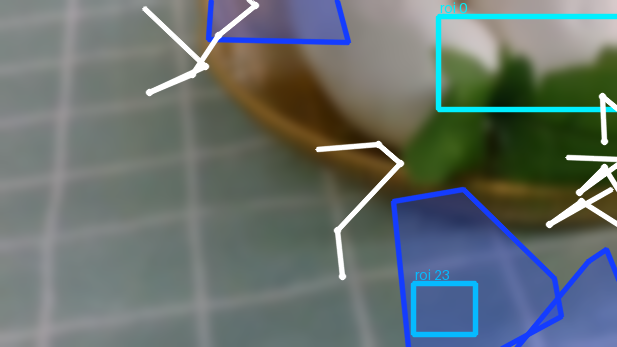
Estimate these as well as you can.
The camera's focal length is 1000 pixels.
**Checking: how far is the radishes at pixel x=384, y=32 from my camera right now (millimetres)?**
Its depth is about 315 mm.

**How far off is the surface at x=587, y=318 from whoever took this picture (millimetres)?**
Its depth is about 285 mm.

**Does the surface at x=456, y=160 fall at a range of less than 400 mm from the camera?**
Yep

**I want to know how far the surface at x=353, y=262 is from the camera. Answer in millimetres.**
Somewhere near 313 mm.

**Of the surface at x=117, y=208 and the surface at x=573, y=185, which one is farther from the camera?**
The surface at x=117, y=208 is the more distant one.

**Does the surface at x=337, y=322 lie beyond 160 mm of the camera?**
Yep

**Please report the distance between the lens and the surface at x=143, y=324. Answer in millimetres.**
Around 301 mm.

